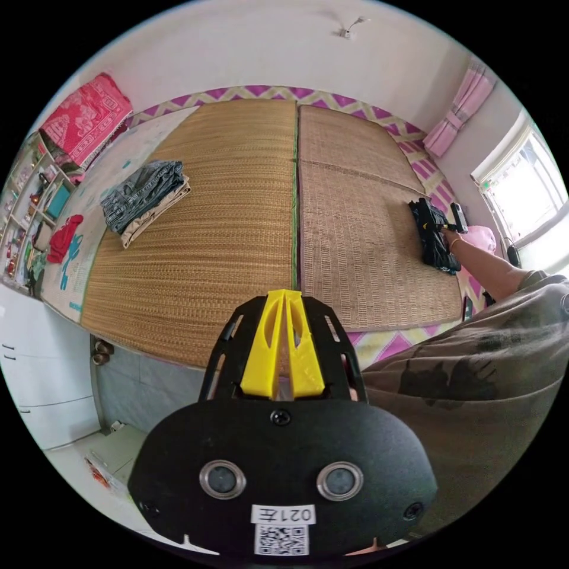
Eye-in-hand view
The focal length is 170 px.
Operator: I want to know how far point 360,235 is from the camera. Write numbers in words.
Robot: eighty-nine centimetres
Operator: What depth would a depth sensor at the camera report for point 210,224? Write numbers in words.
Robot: seventy-nine centimetres
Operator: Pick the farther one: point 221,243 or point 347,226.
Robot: point 347,226
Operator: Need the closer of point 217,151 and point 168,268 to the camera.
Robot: point 168,268
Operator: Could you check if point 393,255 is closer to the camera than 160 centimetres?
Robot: yes
